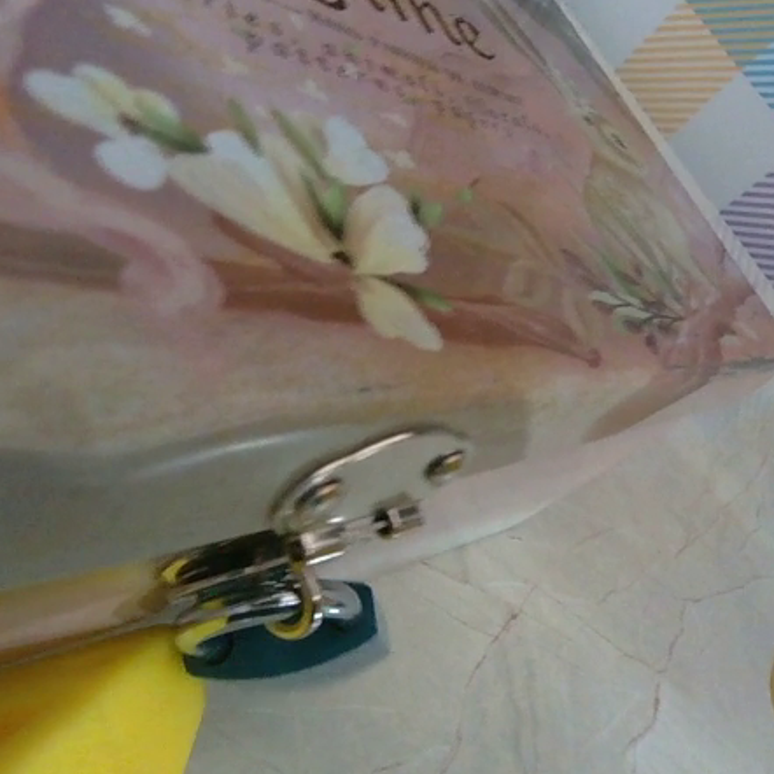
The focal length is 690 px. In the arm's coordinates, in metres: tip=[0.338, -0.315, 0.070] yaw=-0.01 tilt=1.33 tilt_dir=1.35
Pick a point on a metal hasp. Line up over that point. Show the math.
Metal hasp: pixel (228, 587)
Going straight down, the gripper lands at: (298, 762)
Gap right in the picture ≈ -0.034 m
Gap up in the picture ≈ 0.002 m
Picture right, in the arm's axes = (cos(yaw), sin(yaw)) = (cos(-0.01), sin(-0.01)) = (1.000, -0.010)
Picture up, in the arm's axes = (-sin(yaw), cos(yaw)) = (0.010, 1.000)
Move = gap right · picture right + gap up · picture up = -0.034 · (1.000, -0.010) + 0.002 · (0.010, 1.000) = (-0.034, 0.002) m
Target = tip + move = (0.338, -0.315) + (-0.034, 0.002) = (0.304, -0.313) m
Distance to move = √((-0.034)² + 0.002²) = 0.034 m
Already lined up (within 0.02 m)? 0.034 ≥ 0.02, so no
